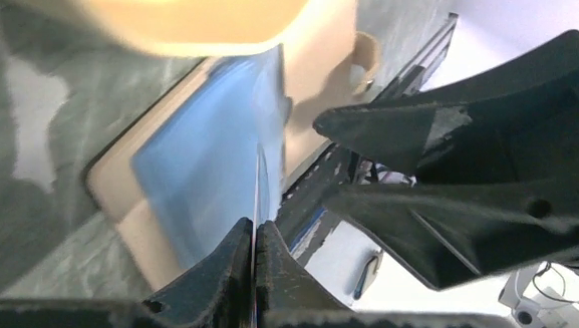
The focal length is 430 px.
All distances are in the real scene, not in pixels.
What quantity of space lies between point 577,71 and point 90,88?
191mm

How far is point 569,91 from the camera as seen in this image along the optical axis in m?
0.19

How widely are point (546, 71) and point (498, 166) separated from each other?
4.7 centimetres

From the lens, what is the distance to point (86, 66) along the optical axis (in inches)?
4.59

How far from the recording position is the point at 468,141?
218 millimetres

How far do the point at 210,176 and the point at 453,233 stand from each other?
4.27 inches

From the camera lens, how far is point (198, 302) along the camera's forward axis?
7.8cm

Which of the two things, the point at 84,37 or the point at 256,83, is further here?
the point at 256,83

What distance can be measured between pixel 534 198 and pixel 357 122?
0.256ft

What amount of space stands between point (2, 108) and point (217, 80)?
0.250 ft

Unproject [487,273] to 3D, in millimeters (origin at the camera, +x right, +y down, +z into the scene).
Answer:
(88, 49, 194)

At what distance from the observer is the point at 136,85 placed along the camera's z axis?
136mm

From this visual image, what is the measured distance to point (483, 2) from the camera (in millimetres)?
641

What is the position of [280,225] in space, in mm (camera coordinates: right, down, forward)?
(-7, 43, 305)

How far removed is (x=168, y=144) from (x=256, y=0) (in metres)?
0.06

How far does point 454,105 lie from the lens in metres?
0.20

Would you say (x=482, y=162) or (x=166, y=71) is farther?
(x=482, y=162)

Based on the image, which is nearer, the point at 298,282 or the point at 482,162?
the point at 298,282

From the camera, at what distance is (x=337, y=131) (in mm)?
207

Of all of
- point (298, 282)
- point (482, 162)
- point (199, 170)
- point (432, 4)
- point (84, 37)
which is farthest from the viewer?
point (432, 4)

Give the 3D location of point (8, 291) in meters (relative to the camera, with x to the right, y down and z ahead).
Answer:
(-0.081, 0.037, 0.120)

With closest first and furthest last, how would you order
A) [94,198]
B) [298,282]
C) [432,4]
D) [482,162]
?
1. [298,282]
2. [94,198]
3. [482,162]
4. [432,4]

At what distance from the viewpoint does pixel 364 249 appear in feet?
2.42
